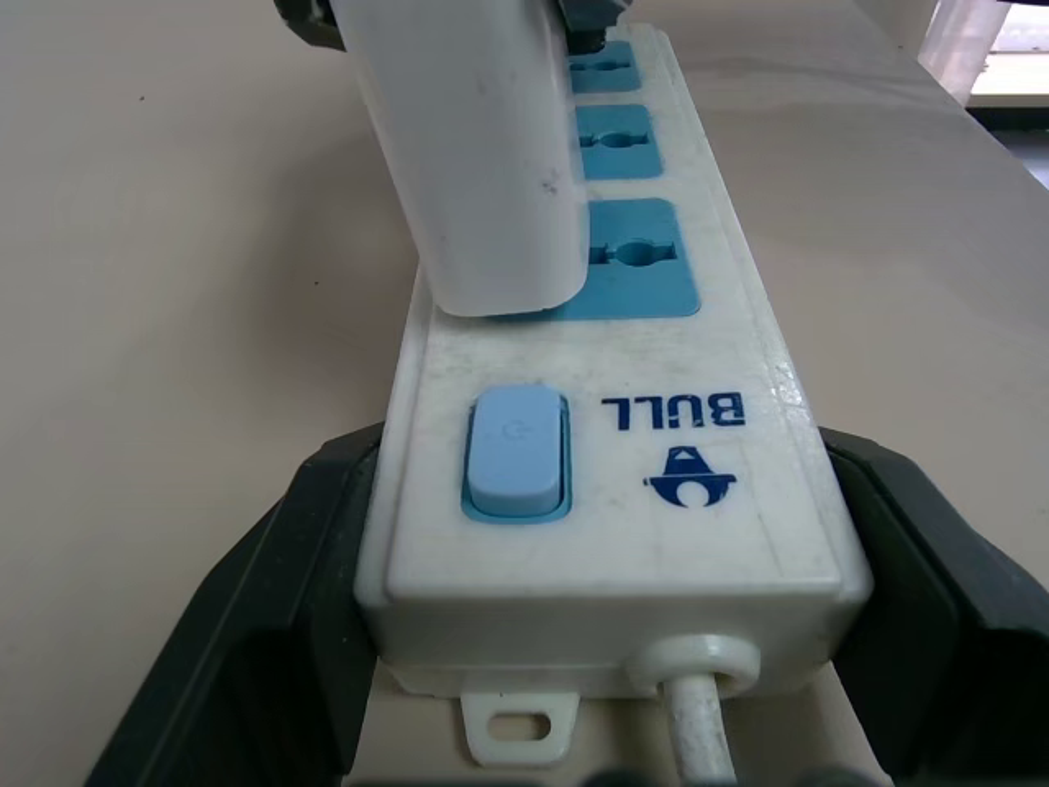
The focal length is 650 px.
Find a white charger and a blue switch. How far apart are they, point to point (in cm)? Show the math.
White charger: pixel (477, 166), depth ≈ 7.5 cm
Blue switch: pixel (517, 450), depth ≈ 7.6 cm
Gap in the image plane ≈ 3.3 cm
Depth gap = 7.6 - 7.5 = 0.1 cm
Total distance = √(gap in the image plane² + depth gap²) = √(3.3² + 0.1²) = 3.3 cm
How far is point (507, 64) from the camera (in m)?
0.068
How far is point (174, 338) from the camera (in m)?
0.142
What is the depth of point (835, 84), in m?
0.237
